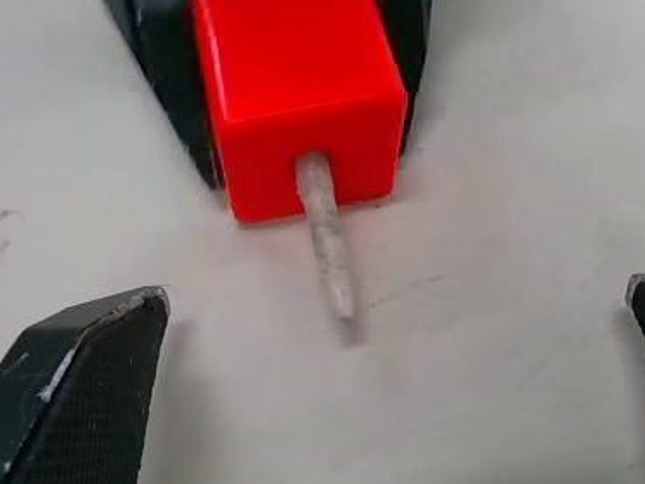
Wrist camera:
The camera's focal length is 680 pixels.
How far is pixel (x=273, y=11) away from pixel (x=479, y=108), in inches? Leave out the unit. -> 1.7
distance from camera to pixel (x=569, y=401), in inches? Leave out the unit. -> 3.9
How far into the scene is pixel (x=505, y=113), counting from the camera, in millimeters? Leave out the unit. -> 125
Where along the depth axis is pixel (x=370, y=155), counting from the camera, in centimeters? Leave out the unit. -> 10.9
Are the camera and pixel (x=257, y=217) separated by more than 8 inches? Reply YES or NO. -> NO.
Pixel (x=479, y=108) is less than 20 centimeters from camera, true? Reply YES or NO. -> YES.
